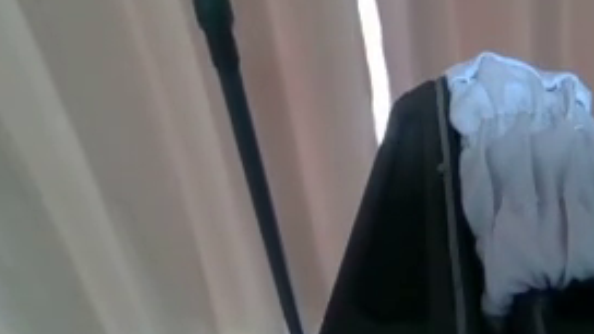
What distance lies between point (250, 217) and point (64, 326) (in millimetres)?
427

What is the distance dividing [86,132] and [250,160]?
0.290 meters

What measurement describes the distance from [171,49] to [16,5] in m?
0.171

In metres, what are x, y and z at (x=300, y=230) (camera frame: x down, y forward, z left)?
(0.099, 1.150, -0.010)

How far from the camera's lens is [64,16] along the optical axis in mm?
871

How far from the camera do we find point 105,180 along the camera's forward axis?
3.335 feet

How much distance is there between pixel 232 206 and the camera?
1038mm

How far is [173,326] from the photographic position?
1243 mm

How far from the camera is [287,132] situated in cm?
103.2

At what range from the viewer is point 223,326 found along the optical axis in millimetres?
1287

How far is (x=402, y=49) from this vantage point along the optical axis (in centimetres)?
88.4

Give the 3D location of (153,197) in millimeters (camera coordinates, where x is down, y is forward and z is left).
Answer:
(41, 1068, 199)

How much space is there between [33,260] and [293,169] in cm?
42.7

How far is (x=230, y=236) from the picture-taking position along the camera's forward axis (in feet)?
3.571

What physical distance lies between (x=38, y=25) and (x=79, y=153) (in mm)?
186

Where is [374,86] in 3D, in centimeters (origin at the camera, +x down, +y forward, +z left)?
(-10.8, 92.9, -10.4)

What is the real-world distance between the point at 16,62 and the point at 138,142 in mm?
182

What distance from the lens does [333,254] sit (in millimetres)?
1192
